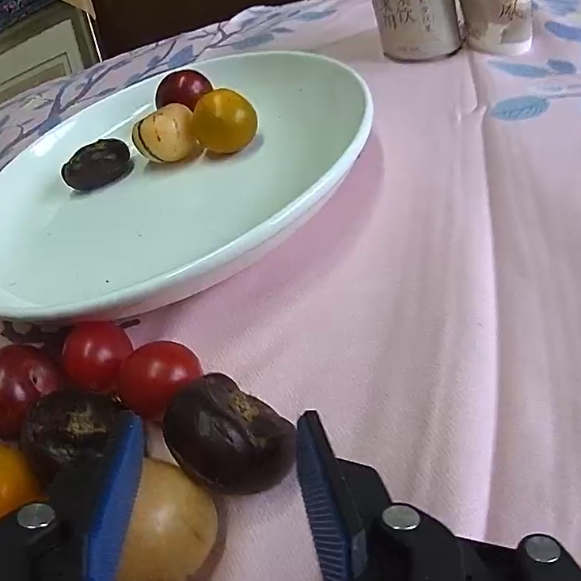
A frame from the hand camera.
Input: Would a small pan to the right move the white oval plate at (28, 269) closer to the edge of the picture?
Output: yes
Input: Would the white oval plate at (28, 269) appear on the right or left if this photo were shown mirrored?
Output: right
